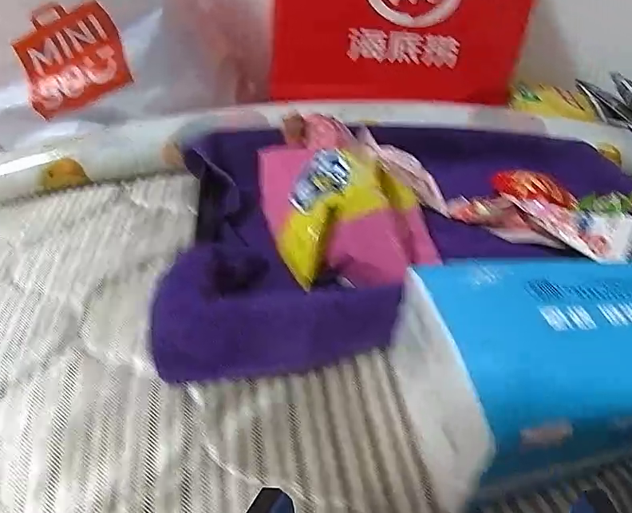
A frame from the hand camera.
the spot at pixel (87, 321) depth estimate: 25.3 centimetres
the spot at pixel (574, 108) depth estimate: 48.6 centimetres
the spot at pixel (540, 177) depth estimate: 33.1 centimetres
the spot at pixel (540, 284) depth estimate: 17.9 centimetres
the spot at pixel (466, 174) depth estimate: 37.9 centimetres
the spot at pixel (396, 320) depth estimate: 21.4 centimetres
